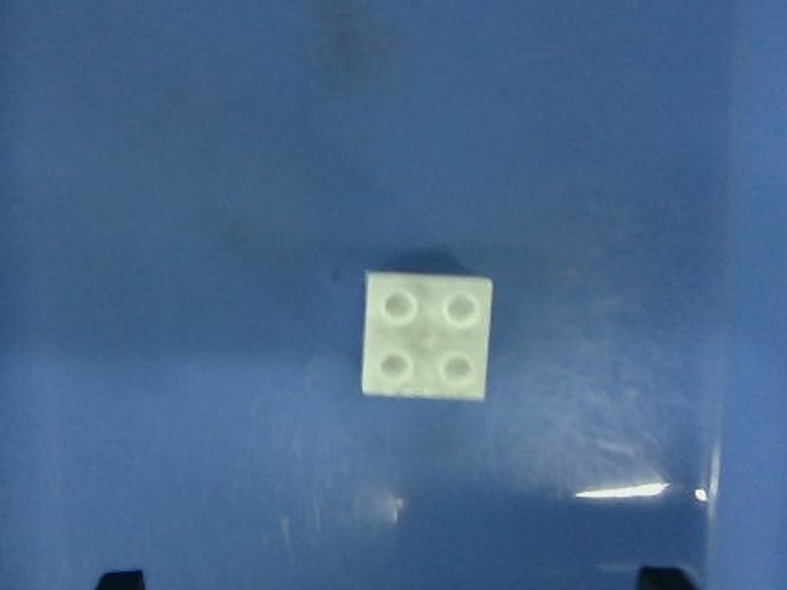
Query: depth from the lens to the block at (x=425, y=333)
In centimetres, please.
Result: 20.5 centimetres
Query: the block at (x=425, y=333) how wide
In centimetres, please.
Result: 3.1 centimetres
